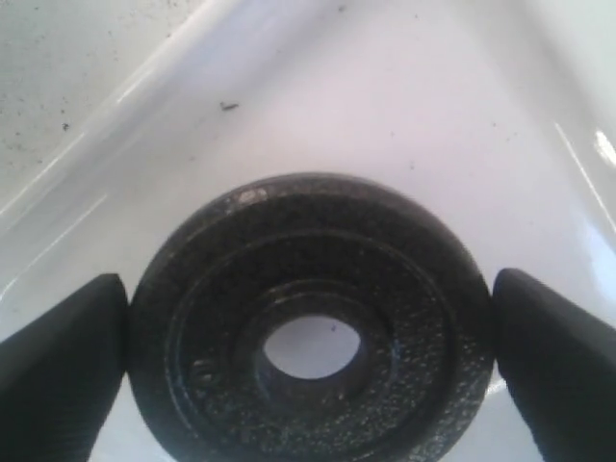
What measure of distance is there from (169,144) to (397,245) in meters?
0.074

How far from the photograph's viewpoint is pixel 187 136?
0.137 m

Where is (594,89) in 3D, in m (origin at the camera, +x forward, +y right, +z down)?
(0.143, 0.086, -0.036)

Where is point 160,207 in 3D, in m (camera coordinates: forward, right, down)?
(0.142, -0.044, -0.001)

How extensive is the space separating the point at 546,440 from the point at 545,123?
91mm

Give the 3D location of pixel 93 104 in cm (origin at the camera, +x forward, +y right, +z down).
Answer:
(13.4, -6.0, -3.0)

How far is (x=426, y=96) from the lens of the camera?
140mm

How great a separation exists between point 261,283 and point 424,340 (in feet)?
0.128

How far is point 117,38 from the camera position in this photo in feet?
0.427

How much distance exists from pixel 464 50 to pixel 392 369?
0.091 m

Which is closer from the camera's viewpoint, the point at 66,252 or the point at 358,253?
the point at 358,253

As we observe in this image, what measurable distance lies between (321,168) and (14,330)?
107 mm

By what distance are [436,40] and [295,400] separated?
104 mm

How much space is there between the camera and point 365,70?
0.137 meters

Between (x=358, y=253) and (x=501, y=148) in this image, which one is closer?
(x=358, y=253)

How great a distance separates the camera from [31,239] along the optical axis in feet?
0.464

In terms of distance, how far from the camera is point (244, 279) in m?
0.102

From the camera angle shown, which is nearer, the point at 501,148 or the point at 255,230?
the point at 255,230

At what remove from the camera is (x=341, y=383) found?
11.2 centimetres

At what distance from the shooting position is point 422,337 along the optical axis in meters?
0.107

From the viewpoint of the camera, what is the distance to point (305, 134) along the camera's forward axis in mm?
140
